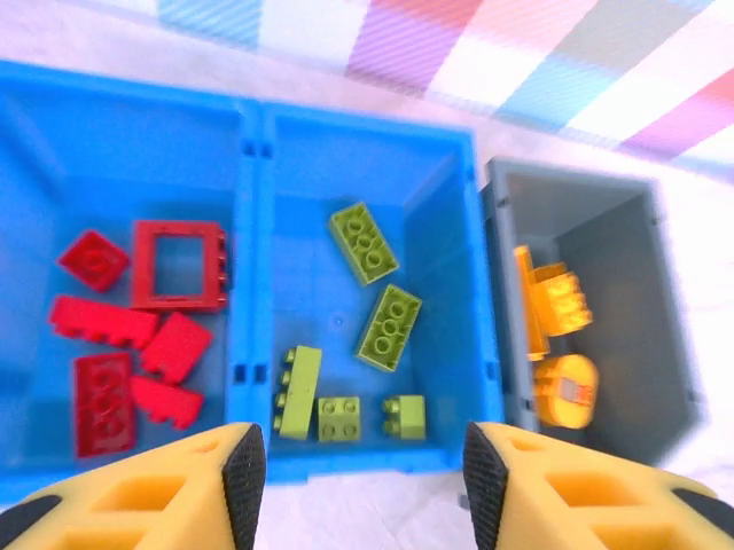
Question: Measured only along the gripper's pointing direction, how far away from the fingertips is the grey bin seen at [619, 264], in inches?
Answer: about 10.9 inches

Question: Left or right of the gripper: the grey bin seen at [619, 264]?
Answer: right

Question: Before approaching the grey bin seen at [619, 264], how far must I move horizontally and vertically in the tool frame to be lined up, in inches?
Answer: right by 8.6 inches, then down by 3.3 inches

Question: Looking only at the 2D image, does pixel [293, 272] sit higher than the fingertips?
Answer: yes

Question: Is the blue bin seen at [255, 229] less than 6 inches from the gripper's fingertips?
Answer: no

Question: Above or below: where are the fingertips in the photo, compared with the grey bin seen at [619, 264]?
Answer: below

